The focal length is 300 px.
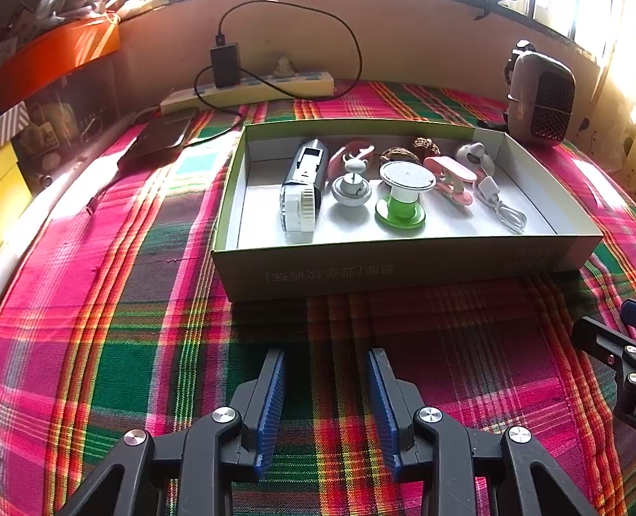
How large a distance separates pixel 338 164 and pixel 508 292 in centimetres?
14.5

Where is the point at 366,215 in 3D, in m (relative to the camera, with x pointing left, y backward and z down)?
(-0.031, -0.193, -0.028)

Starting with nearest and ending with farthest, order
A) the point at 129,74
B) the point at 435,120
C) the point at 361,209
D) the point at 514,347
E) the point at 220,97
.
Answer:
the point at 514,347 < the point at 361,209 < the point at 435,120 < the point at 220,97 < the point at 129,74

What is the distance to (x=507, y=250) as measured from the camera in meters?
0.14

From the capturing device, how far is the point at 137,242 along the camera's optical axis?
185 mm

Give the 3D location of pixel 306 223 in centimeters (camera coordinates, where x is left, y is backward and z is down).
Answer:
(0.6, -16.6, -1.9)

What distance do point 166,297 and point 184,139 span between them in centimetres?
20.5

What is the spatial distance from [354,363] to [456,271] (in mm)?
71

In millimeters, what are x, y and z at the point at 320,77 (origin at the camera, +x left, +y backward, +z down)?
(-2, -390, -267)

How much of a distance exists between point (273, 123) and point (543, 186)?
228mm

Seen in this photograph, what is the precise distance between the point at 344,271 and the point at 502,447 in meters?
0.10

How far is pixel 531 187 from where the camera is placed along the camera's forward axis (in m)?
0.21

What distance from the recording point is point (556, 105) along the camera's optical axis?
265 mm

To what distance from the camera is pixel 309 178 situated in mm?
187

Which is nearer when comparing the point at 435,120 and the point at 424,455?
the point at 424,455

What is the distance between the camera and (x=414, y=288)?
152mm

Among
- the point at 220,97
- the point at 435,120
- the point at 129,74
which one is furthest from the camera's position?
the point at 129,74

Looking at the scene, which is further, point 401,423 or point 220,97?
point 220,97

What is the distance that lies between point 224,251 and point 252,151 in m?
0.14

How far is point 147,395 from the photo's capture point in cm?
11.3

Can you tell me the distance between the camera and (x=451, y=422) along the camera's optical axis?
0.07 metres

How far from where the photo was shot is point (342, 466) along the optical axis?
9.5 centimetres

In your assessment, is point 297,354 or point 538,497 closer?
point 538,497
